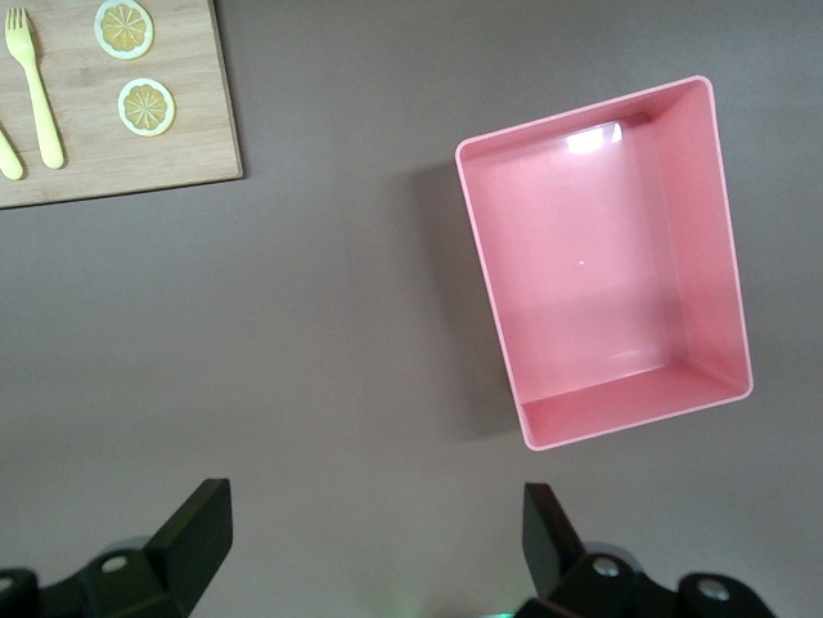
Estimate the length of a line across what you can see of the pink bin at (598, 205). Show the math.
Physical span: about 25.0 cm
Edges: (488, 295), (732, 235)
Span in pixels = sqrt((732 - 488)^2 + (295 - 235)^2) = 251 px
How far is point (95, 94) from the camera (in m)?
0.529
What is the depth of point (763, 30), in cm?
52.9
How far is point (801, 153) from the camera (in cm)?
55.2
